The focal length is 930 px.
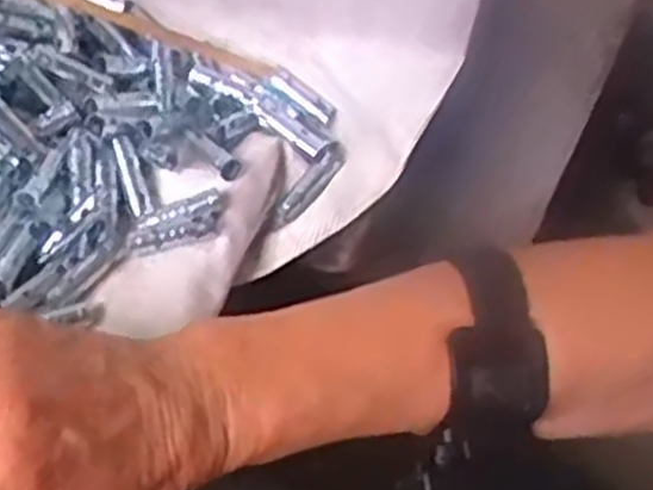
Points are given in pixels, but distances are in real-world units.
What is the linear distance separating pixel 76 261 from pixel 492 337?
17.9 cm

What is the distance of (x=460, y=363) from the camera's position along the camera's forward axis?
0.342m

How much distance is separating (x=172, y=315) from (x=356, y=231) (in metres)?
0.110

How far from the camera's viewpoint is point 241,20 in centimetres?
45.7

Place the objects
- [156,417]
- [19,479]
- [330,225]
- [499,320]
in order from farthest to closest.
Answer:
[330,225] > [499,320] > [156,417] > [19,479]

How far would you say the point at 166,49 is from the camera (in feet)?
1.522

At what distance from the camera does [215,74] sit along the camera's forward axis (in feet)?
1.518

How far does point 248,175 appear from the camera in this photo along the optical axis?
16.93 inches

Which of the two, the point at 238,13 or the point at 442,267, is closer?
the point at 442,267

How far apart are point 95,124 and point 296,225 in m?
0.102

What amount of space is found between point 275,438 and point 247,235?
11.6cm

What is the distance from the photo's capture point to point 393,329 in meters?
0.354

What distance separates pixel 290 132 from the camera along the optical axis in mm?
451

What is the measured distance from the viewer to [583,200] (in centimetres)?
78.7

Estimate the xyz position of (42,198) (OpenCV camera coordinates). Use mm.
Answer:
(-124, -20, 401)

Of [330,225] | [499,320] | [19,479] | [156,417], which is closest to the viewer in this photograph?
[19,479]

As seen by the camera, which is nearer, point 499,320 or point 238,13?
point 499,320

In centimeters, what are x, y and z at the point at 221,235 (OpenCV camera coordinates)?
(-4.7, -0.4, 41.1)

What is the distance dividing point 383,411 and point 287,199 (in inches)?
5.54

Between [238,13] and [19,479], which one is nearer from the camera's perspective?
[19,479]

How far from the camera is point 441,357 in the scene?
346mm

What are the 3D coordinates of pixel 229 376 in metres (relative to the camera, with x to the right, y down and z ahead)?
(-0.034, 0.046, 0.324)

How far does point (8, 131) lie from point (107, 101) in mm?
49
